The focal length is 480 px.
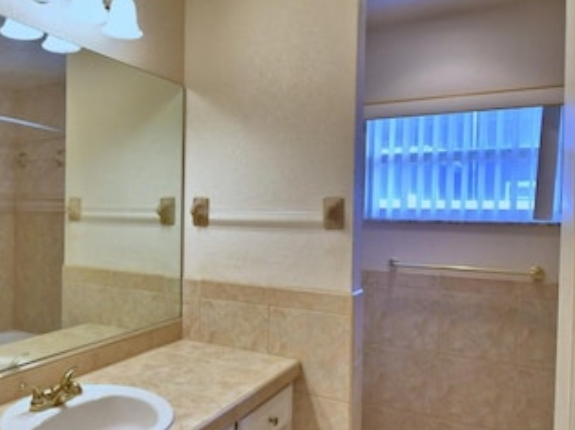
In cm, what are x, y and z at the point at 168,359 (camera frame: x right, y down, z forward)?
(-46, 56, 178)

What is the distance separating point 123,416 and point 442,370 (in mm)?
1690

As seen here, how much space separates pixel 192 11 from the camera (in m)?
2.10

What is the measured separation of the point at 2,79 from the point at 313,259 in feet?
4.16

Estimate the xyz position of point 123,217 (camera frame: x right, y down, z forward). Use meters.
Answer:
(-0.69, 0.01, 1.90)

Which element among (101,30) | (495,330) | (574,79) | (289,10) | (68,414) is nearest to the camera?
(574,79)

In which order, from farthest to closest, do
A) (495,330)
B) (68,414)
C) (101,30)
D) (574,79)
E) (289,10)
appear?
(495,330) > (289,10) > (101,30) > (68,414) > (574,79)

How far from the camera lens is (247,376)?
167 cm

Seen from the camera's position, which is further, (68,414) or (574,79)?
(68,414)

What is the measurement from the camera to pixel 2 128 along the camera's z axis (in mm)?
1398

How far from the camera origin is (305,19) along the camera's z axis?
1.92 meters

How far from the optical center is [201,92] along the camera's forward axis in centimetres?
208

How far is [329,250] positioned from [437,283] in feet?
2.95

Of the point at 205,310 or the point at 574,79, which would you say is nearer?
the point at 574,79

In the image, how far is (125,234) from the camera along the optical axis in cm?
191

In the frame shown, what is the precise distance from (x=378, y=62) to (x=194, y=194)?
1.25 metres

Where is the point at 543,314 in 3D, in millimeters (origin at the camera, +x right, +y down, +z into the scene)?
(1081, 443, 2406)

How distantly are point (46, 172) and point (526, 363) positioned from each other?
223 centimetres

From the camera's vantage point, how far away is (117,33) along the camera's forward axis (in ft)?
5.42

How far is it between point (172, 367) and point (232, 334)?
0.36 meters

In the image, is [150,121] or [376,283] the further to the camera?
[376,283]

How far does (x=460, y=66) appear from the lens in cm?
252

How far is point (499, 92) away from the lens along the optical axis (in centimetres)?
245
